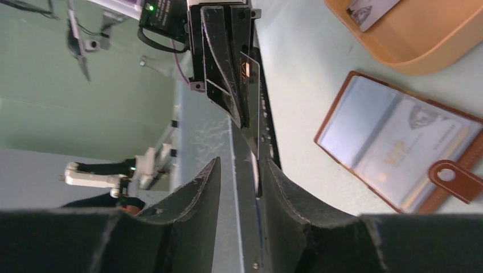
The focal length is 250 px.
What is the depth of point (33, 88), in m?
1.403
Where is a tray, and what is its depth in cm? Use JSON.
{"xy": [428, 30], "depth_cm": 23.4}
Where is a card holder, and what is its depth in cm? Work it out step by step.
Pixel: (388, 137)
Edges: (385, 200), (423, 97)
Apparent size = sqrt((423 - 385)**2 + (200 - 97)**2) = 110 px
Actual size ~ 10.3 cm
Depth = focal length * actual size / apparent size = 250 * 10.3 / 110 = 23.4 cm
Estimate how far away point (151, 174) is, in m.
1.057
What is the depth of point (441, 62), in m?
0.207
